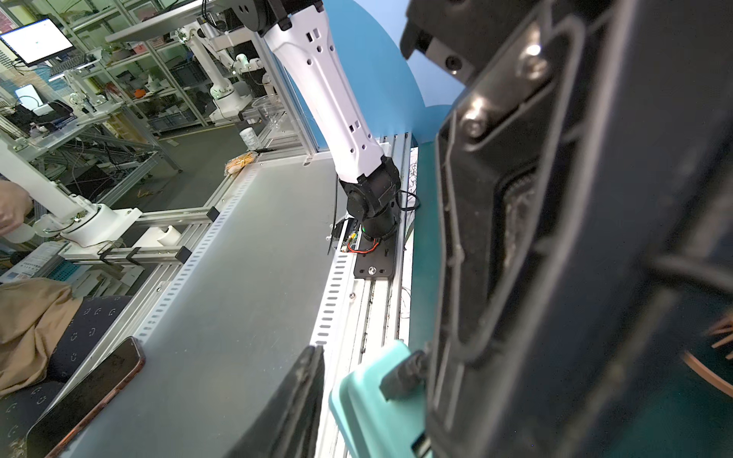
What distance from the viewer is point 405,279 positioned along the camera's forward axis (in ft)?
1.390

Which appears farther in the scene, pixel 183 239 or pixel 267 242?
pixel 183 239

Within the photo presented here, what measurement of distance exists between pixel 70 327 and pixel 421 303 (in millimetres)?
847

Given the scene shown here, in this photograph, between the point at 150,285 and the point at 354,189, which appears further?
the point at 150,285

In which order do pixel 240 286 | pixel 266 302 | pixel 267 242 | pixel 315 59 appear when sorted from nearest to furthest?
pixel 315 59
pixel 266 302
pixel 240 286
pixel 267 242

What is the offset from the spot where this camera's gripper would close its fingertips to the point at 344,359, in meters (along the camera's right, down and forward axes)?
(-0.035, 0.137, 0.270)

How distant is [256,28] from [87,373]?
0.628 m

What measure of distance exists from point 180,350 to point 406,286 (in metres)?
0.411

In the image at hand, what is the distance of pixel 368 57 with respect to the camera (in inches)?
24.02

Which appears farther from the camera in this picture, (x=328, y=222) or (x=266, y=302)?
(x=328, y=222)

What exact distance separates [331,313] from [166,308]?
14.62 inches

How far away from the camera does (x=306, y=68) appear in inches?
11.53

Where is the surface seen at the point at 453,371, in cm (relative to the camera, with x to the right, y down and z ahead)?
(2.1, 3.4, 6.0)

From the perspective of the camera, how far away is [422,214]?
50.7cm

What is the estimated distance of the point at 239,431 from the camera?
34.1cm

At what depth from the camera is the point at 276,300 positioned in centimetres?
46.7

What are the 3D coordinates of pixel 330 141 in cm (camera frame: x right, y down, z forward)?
(-4.9, -9.8, 35.3)

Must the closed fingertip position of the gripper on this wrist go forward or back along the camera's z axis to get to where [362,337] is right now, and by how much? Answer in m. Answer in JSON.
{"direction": "forward", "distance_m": 0.287}

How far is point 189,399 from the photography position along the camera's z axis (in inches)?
15.27

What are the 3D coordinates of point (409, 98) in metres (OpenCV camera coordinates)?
(0.111, -0.282, 0.654)

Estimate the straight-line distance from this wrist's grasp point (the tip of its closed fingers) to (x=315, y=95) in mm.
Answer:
296

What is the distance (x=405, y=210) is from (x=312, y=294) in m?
0.228

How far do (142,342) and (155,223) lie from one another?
0.353 metres

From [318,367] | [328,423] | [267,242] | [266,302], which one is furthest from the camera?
[267,242]

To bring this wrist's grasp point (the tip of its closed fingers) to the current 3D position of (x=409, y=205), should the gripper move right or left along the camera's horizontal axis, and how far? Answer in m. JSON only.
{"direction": "right", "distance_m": 0.085}

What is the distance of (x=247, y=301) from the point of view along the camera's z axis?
1.585 feet

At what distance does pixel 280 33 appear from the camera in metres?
0.273
